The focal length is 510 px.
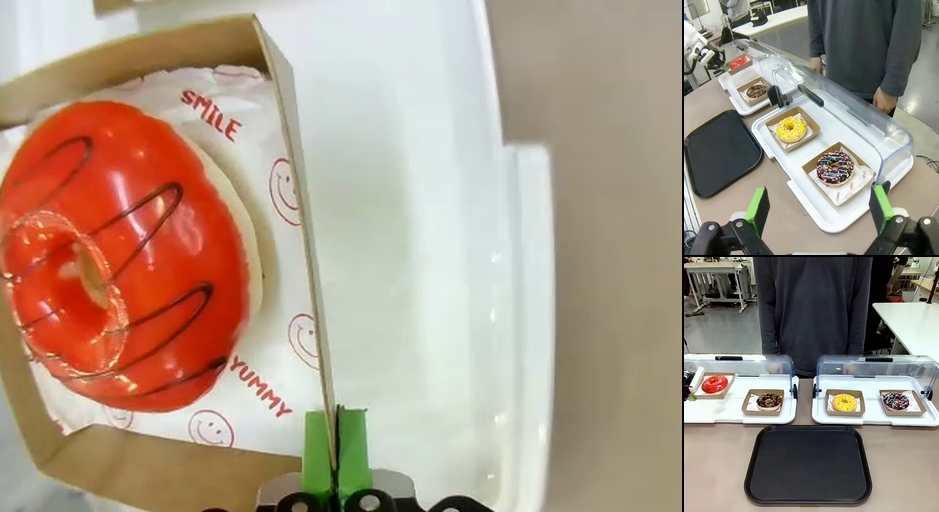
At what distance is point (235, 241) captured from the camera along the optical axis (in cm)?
12.4

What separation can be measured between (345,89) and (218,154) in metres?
0.085

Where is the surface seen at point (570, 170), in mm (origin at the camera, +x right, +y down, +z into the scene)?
(86, -33, 178)

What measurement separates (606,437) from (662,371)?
0.039m

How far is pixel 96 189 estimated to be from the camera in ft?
0.372

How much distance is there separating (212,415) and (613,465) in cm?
17.5

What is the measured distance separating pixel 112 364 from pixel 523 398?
143 millimetres

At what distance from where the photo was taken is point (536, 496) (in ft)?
0.620

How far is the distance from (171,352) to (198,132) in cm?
5.9

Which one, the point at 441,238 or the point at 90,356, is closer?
the point at 90,356

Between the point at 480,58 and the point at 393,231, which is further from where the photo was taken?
the point at 393,231

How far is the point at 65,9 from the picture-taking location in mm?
247

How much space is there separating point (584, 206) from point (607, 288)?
0.033m

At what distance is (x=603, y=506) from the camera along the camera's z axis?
0.201 metres

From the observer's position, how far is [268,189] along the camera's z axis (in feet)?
0.439

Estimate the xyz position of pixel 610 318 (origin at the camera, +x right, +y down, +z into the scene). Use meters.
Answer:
(0.107, 0.023, 0.184)

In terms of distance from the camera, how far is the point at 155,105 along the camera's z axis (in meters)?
0.134

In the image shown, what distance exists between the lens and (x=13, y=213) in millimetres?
125

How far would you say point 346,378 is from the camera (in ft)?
0.760

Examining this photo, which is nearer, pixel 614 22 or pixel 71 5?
pixel 614 22

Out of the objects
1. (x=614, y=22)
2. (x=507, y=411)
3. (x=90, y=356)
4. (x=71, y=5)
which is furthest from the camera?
(x=71, y=5)

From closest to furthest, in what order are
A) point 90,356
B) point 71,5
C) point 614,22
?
1. point 90,356
2. point 614,22
3. point 71,5

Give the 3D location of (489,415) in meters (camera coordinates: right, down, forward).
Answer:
(0.065, 0.068, 0.209)
